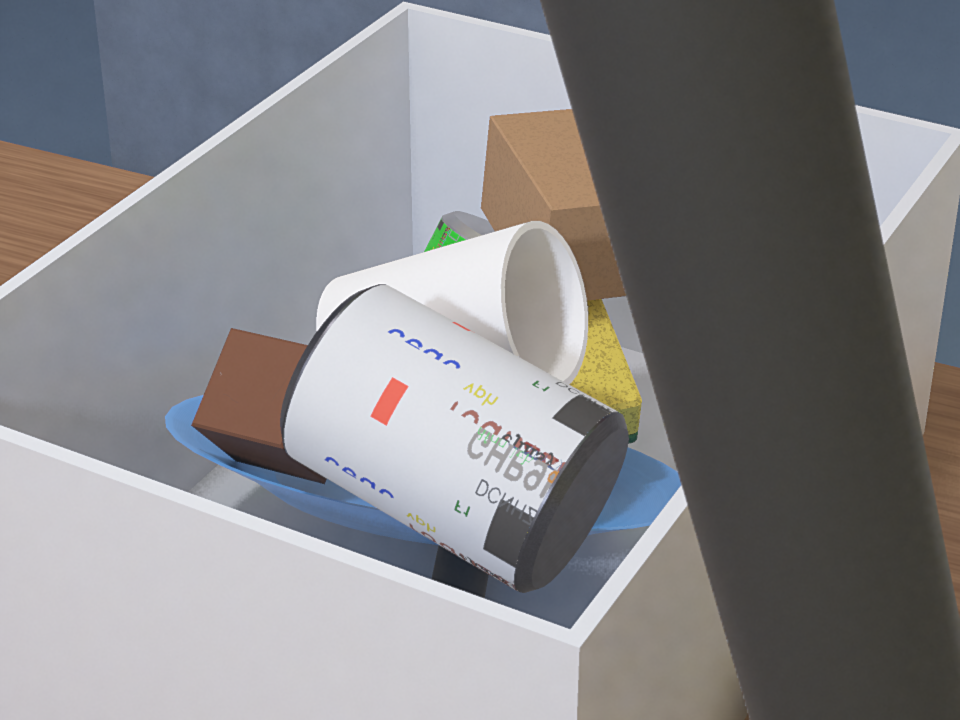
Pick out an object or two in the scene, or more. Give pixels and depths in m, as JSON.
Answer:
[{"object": "can", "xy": [453, 436], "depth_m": 0.712}]

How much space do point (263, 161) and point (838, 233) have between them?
0.587 metres

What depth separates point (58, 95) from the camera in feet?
10.240

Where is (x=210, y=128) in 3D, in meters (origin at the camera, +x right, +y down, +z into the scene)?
(-0.326, -0.280, 2.470)

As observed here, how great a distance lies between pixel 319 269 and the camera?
1036mm

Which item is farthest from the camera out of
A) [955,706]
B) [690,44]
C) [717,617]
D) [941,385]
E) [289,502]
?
[941,385]

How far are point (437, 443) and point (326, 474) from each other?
5.6cm

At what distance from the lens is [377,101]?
1.042m

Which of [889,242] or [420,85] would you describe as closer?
[889,242]

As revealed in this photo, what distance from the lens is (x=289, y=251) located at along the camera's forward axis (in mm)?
1004

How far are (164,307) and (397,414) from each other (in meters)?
0.234

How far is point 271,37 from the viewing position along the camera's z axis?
92.92 inches

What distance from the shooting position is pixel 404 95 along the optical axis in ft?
3.499

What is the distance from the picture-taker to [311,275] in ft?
3.381

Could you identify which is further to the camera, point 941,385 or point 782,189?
point 941,385

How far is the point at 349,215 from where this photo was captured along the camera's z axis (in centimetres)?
104.9

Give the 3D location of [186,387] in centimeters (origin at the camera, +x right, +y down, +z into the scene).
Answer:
(-13.7, 1.3, 95.3)

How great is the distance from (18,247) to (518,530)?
1.850 feet
